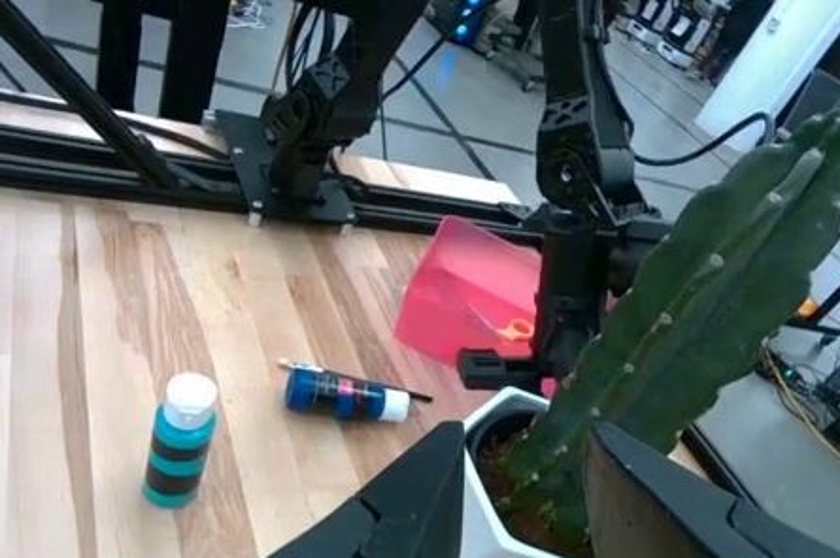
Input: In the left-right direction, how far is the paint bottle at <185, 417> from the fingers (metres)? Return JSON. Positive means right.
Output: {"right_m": -0.174}
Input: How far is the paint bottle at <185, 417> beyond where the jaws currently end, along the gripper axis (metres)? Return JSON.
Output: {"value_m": 0.220}
